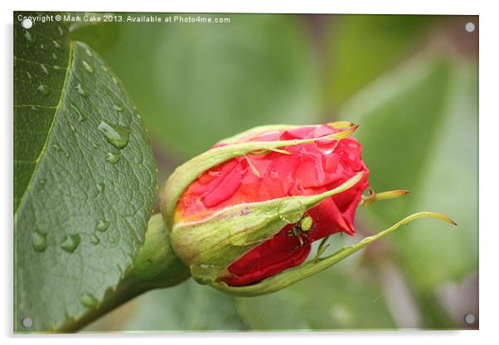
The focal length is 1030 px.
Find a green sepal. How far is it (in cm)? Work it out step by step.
Location: (315, 263)
Opposite edges: (219, 289), (448, 216)
Apparent size = sqrt((448 - 219)^2 + (289 - 216)^2) = 240 px
Physical size ≈ 3.6 cm
Distance = focal length * physical size / apparent size = 1030 * 3.6 / 240 = 15.4 cm
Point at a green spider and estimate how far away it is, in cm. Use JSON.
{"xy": [302, 230], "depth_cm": 14.8}
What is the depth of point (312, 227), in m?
0.148
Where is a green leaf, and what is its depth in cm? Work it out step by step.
Location: (71, 179)
Opposite edges: (66, 27), (76, 318)
Apparent size = sqrt((76 - 66)^2 + (318 - 27)^2) = 291 px
Physical size ≈ 4.4 cm
Distance = focal length * physical size / apparent size = 1030 * 4.4 / 291 = 15.6 cm
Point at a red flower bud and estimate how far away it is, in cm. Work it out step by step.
Location: (278, 184)
Opposite edges: (174, 245), (360, 154)
Apparent size = sqrt((360 - 174)^2 + (245 - 154)^2) = 207 px
Physical size ≈ 3.0 cm
Distance = focal length * physical size / apparent size = 1030 * 3.0 / 207 = 14.9 cm
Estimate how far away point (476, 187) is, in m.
0.202
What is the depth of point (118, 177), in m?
0.155
